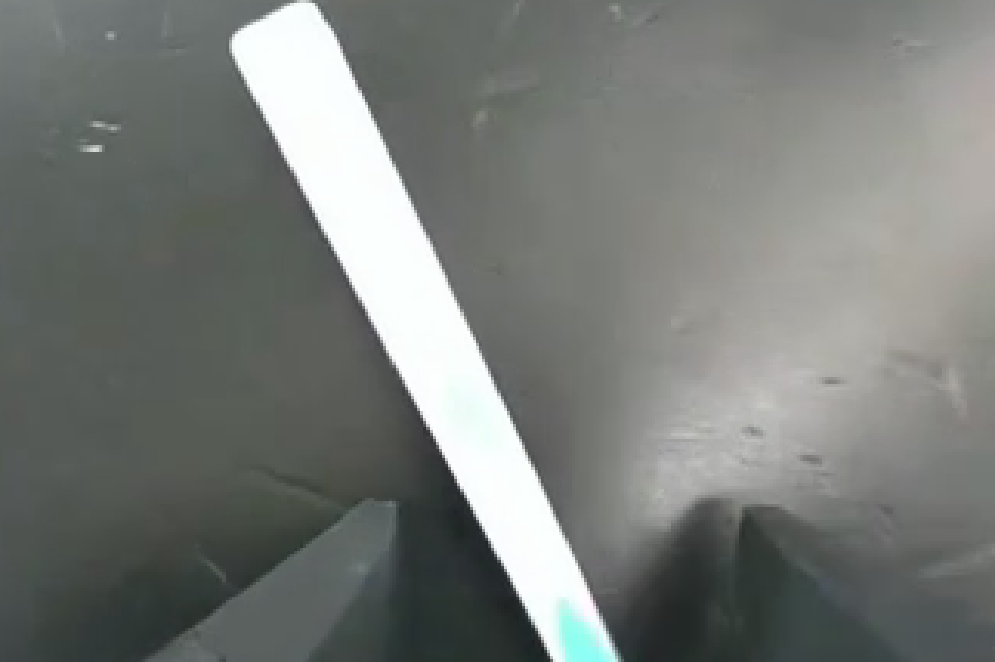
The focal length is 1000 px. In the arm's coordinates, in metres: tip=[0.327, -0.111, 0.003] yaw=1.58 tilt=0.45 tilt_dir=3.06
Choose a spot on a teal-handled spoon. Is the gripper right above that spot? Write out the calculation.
Teal-handled spoon: at (446, 394)
Spot straight below the gripper: (570, 543)
Gap right in the picture ≈ -0.014 m
Gap up in the picture ≈ 0.017 m
Picture right, in the arm's axes = (cos(yaw), sin(yaw)) = (cos(1.58), sin(1.58)) = (-0.009, 1.000)
Picture up, in the arm's axes = (-sin(yaw), cos(yaw)) = (-1.000, -0.009)
Move = gap right · picture right + gap up · picture up = -0.014 · (-0.009, 1.000) + 0.017 · (-1.000, -0.009) = (-0.017, -0.014) m
Target = tip + move = (0.327, -0.111) + (-0.017, -0.014) = (0.310, -0.125) m
Distance to move = √((-0.017)² + (-0.014)²) = 0.022 m
Lined up (within 0.02 m)? 0.022 ≥ 0.02, so no
